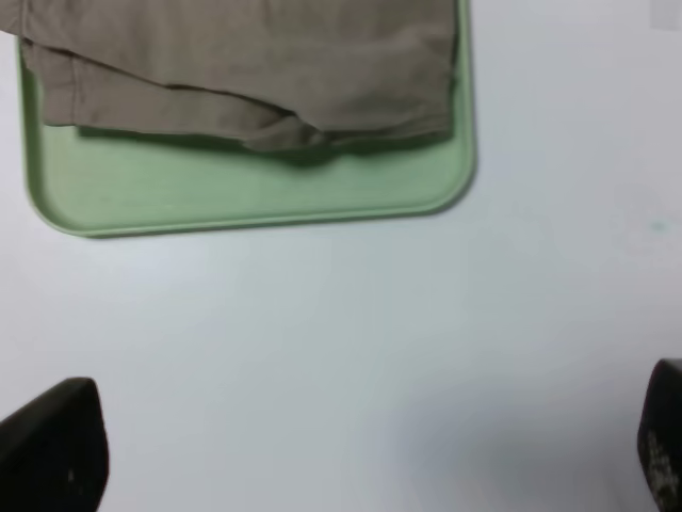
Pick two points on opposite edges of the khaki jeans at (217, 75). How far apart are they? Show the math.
Actual span ≈ 24.4 cm
Opposite edges: (36, 75), (451, 75)
Span in the image = 451 - 36 = 415 px
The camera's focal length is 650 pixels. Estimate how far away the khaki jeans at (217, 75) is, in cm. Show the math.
Distance from the camera = focal length · actual span / span in the image = 650 · 24.4 / 415 = 38.2 cm
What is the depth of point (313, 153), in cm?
38.7
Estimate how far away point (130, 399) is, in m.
0.391
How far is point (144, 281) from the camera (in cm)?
39.1
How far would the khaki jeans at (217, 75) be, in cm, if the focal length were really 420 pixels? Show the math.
Distance from the camera = focal length · actual span / span in the image = 420 · 24.4 / 415 = 24.7 cm
